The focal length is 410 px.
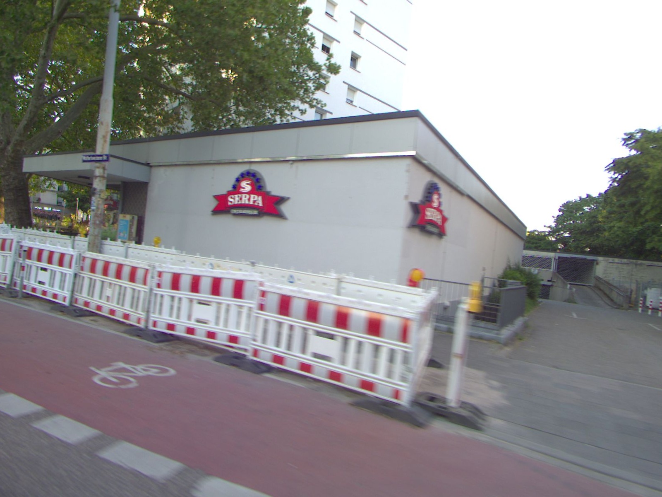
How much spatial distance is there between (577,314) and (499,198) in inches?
304

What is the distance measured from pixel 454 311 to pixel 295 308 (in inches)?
369

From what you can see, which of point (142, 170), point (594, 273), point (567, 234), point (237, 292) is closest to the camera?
point (237, 292)

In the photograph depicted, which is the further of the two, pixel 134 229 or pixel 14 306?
pixel 134 229

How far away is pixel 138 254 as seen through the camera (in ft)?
33.3

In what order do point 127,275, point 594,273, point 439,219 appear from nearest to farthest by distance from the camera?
point 127,275
point 439,219
point 594,273

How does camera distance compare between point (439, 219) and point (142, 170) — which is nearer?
point (439, 219)

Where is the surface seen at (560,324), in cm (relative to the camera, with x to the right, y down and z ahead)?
(805, 259, 1476)

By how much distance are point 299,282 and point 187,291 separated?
2437 millimetres

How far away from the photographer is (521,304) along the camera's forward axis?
11670 millimetres

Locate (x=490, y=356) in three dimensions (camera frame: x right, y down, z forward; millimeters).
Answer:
(2803, 1847, 7332)

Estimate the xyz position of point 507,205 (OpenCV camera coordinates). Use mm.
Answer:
(8210, -1926, 19577)

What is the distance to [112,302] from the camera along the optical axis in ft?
21.9

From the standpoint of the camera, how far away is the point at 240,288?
543 centimetres

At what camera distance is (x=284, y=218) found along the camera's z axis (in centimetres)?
1041

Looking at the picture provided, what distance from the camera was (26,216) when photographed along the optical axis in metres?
15.9

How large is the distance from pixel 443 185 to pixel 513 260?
1524cm

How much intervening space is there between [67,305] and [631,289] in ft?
114

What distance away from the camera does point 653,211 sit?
20922 mm

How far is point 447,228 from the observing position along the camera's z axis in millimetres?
11641

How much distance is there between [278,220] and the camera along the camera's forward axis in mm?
10559

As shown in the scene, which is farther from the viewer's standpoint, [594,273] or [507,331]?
[594,273]

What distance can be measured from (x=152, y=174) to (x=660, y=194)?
23.3 meters
